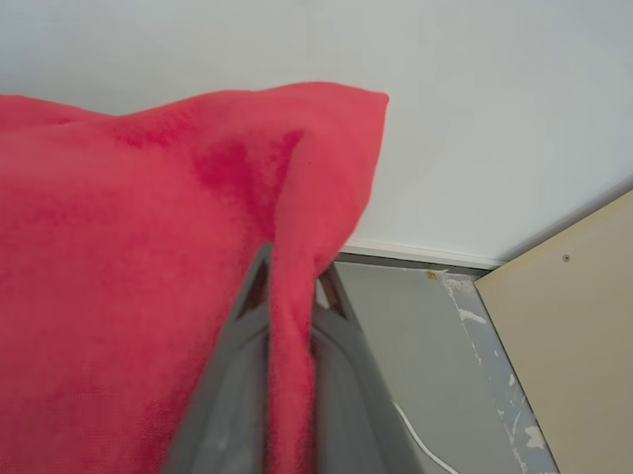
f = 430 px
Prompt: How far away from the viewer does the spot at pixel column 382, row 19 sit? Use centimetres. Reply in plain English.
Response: About 42.7cm.

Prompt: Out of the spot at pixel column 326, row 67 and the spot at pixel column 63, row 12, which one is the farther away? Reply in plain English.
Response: The spot at pixel column 326, row 67 is deeper.

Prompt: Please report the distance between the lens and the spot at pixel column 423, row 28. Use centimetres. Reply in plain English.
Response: 44.3cm from the camera.

